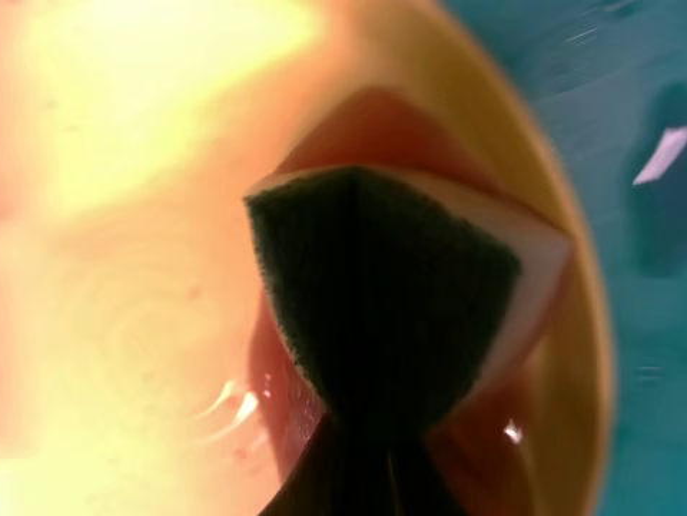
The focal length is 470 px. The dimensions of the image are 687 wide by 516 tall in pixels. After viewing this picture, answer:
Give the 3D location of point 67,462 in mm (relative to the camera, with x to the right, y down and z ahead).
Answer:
(-72, 54, 124)

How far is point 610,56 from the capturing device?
3.19 inches

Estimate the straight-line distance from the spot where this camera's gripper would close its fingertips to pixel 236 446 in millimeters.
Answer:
36

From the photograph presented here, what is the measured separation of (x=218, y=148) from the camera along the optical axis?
0.102m

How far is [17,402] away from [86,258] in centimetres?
4.7

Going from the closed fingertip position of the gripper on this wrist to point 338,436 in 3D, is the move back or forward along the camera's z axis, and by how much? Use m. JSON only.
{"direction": "back", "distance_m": 0.019}

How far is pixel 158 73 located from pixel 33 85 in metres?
0.030

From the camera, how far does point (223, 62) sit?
97 millimetres

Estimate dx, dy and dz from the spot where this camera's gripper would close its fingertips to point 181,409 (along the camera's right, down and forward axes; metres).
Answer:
(-0.043, 0.002, 0.019)

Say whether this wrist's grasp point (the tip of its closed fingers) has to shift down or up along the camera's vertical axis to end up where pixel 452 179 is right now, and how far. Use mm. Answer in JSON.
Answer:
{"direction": "up", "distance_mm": 50}

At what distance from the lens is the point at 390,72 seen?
0.092 meters

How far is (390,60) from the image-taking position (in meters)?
0.091

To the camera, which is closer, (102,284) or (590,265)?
(590,265)

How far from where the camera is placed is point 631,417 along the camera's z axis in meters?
0.094

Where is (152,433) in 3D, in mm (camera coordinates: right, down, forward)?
(-47, 43, 117)

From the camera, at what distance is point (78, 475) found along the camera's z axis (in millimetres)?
124

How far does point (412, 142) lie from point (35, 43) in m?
0.085

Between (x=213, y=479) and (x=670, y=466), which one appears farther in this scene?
(x=213, y=479)

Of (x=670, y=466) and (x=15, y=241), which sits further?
(x=15, y=241)

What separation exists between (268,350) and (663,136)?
0.091m

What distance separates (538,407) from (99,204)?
0.109 meters

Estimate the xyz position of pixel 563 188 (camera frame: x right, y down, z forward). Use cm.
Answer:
(4.3, -1.3, 8.8)

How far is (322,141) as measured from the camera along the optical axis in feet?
0.322

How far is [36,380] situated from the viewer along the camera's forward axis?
0.122 meters

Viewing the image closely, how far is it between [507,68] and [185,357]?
0.094 meters
